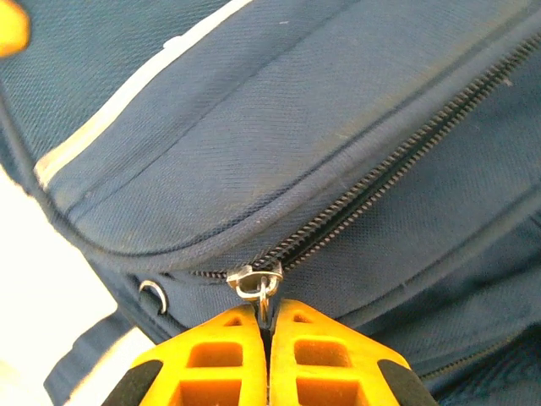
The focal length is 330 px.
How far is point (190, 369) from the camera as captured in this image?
0.060 m

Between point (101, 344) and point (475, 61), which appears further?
point (101, 344)

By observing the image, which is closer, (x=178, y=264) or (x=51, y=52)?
(x=178, y=264)

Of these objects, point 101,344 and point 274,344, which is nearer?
point 274,344

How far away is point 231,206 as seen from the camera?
0.257ft

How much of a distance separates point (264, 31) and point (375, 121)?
0.040 metres

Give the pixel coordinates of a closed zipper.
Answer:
(380, 178)

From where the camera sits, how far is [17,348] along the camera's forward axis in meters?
0.279

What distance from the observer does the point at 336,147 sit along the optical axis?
7.5 centimetres

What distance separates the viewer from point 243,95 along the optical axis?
0.088 metres

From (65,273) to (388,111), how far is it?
286 millimetres

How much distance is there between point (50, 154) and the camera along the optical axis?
109mm

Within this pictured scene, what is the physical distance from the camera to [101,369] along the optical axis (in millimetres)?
249

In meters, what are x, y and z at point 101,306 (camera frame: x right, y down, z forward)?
(-0.129, 0.082, 0.255)

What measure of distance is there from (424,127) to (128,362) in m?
0.255

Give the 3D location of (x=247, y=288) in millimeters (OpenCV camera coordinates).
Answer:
(-5, 22, 85)

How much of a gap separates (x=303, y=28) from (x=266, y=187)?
4.5 cm

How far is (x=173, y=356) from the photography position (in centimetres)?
6.4
